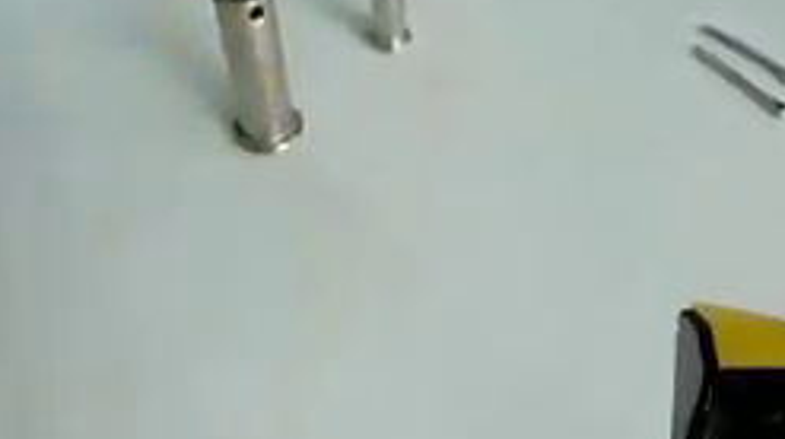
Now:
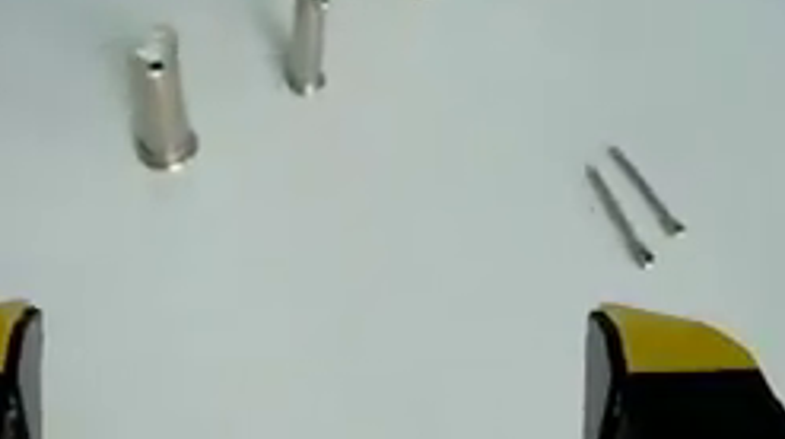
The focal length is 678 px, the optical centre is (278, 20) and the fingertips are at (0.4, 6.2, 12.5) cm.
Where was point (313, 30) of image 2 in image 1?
out of view
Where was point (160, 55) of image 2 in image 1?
[258, 0]
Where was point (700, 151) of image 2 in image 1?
[782, 16]
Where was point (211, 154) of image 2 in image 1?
[315, 128]
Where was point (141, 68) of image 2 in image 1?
[237, 23]
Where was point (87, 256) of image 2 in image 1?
[212, 252]
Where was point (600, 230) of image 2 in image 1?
[724, 92]
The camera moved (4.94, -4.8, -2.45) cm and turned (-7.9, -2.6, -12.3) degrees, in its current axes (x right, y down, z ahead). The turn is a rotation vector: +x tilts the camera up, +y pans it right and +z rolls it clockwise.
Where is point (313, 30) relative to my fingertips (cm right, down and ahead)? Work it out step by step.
Match in image 1: out of view, so can't triangulate
Depth by eye ≈ 27.6 cm
Right of the camera = (x - centre x) · depth / focal length = (313 - 278) · 27.6 / 678 = 1.4 cm
Down from the camera = (y - centre y) · depth / focal length = (30 - 20) · 27.6 / 678 = 0.4 cm
Offset = (right, down, depth) - fingertips = (1.4, 0.4, 27.6) - (0.4, 6.2, 12.5) = (1.0, -5.8, 15.1) cm
Between the fingers? no
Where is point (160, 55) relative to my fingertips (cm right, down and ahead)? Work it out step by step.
Match in image 1: (258, 0)
Lens distortion: small
Without the rotation = (258, 0) rotated by (7.9, 2.6, 12.3) degrees = (303, -94)
Shift in y = -94 - 55 = -149 px
Pixels from centre = -94 - 20 = -114 px
Depth = (focal length · move down - pixels from centre · move ahead) / shift = (678 · (-4.8) - (-114) · (-2.45)) / (-149) = (-3254.4 - 279.3) / (-149) = -3533.7 / (-149) = 23.7 cm
Right of the camera = (x - centre x) · depth / focal length = (160 - 278) · 23.7 / 678 = -4.1 cm
Down from the camera = (y - centre y) · depth / focal length = (55 - 20) · 23.7 / 678 = 1.2 cm
Offset = (right, down, depth) - fingertips = (-4.1, 1.2, 23.7) - (0.4, 6.2, 12.5) = (-4.5, -5.0, 11.2) cm
Between the fingers? no
